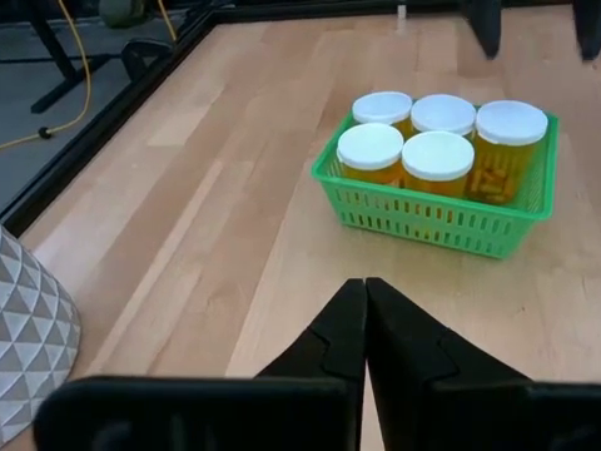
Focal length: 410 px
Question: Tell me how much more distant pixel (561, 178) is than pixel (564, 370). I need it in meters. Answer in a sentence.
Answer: Pixel (561, 178) is more remote from the camera than pixel (564, 370) by 0.102 m.

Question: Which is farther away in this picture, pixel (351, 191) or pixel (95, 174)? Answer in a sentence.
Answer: Checking pixel (351, 191) against pixel (95, 174), the farther from the camera turns out to be pixel (95, 174).

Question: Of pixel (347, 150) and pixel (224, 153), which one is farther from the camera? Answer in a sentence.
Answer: Looking at pixel (224, 153) and pixel (347, 150), the one further back is pixel (224, 153).

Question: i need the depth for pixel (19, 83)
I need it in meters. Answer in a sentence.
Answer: The camera is separated from pixel (19, 83) by 2.834 m.

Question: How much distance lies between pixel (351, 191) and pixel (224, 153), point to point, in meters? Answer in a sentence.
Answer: The straight-line distance between pixel (351, 191) and pixel (224, 153) is 0.187 m.

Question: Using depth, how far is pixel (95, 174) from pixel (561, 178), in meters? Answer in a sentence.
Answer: A string stretched from pixel (95, 174) to pixel (561, 178) would measure 0.433 m.

